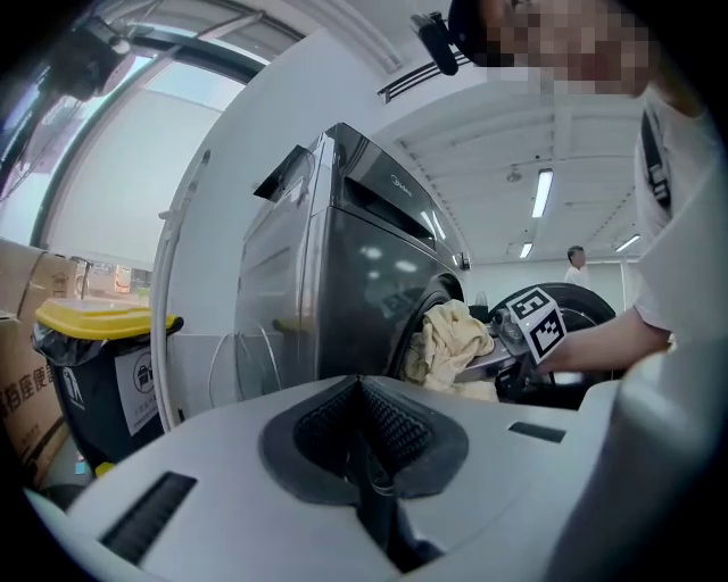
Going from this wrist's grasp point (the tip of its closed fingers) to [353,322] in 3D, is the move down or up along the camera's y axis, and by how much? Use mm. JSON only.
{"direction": "up", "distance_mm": 29}

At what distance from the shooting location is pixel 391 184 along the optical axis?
0.191 m

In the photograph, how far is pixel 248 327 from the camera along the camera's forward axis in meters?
0.301

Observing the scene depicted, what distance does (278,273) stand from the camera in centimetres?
19.5

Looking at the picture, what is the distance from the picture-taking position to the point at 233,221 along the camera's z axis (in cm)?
63.0

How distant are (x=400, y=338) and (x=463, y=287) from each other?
0.337 meters

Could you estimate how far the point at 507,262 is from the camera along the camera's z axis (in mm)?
4189

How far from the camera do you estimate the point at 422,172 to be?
206.4cm

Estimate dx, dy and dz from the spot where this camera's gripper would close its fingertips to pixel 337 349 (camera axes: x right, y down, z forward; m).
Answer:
(-0.027, -0.008, 0.023)

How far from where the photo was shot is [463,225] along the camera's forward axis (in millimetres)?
3327

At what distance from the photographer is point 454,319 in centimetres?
21.5

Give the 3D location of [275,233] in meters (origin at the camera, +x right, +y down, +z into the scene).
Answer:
(-0.120, -0.085, 0.222)

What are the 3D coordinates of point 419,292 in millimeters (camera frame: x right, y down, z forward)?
(76, -1, 219)

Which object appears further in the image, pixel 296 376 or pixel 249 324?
pixel 249 324

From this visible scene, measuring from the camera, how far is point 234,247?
2.101ft

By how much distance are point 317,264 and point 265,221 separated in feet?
0.788

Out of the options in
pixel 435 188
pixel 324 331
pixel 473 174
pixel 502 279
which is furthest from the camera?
pixel 502 279

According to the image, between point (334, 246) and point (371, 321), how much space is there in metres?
0.075

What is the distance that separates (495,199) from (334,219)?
3454 mm

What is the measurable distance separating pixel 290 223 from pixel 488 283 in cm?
594.8

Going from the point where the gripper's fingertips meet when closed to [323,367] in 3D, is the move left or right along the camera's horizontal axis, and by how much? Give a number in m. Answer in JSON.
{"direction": "left", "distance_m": 0.037}

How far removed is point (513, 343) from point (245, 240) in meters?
0.689

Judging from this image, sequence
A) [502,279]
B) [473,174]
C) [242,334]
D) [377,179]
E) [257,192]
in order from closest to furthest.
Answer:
1. [377,179]
2. [257,192]
3. [242,334]
4. [473,174]
5. [502,279]

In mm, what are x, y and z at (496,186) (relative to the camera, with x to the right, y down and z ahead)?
(2062, -1625, 1968)

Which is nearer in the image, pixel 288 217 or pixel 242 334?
pixel 288 217

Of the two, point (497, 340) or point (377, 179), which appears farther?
point (497, 340)

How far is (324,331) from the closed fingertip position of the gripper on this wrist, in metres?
0.046
